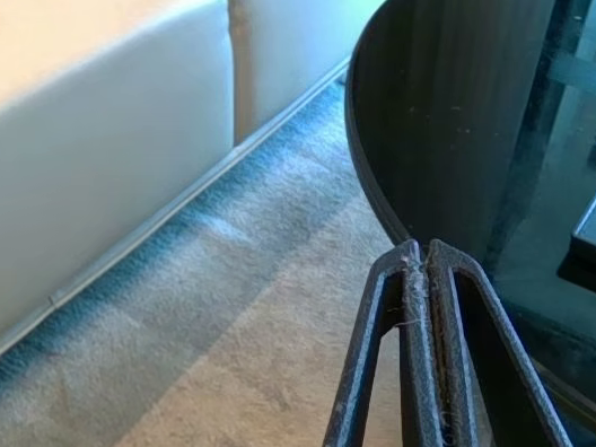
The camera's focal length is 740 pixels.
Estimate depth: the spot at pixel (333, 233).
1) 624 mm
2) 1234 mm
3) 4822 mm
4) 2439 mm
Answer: 2) 1234 mm
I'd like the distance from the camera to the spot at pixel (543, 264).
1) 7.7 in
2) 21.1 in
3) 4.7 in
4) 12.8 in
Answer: 2) 21.1 in
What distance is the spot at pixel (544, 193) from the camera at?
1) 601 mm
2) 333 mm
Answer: 1) 601 mm
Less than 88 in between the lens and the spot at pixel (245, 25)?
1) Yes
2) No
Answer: 1) Yes
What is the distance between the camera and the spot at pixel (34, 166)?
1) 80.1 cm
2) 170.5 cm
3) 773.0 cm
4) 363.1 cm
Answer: 1) 80.1 cm
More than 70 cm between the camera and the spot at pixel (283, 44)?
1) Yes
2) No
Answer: 1) Yes
